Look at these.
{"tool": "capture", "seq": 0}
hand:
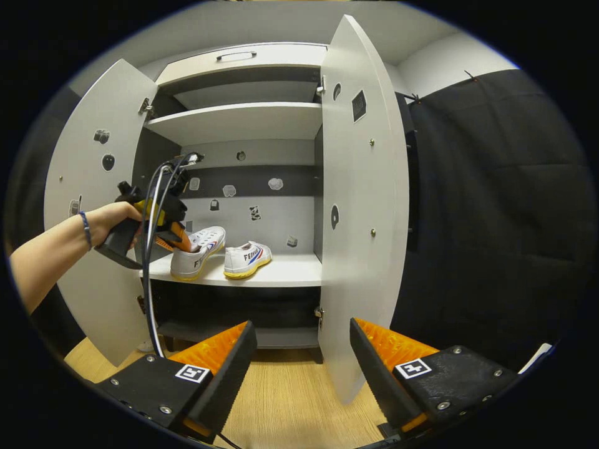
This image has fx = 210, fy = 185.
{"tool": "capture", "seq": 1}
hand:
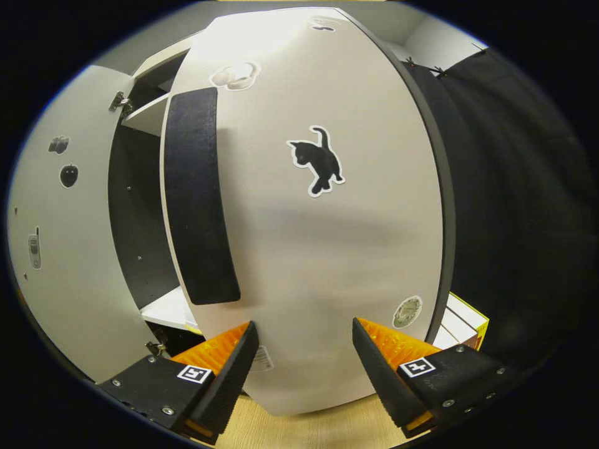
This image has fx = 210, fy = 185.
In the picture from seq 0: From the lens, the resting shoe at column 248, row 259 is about 42.7 cm away.
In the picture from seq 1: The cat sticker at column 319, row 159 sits 13.9 cm from the camera.
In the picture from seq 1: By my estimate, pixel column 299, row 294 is 14.4 cm from the camera.
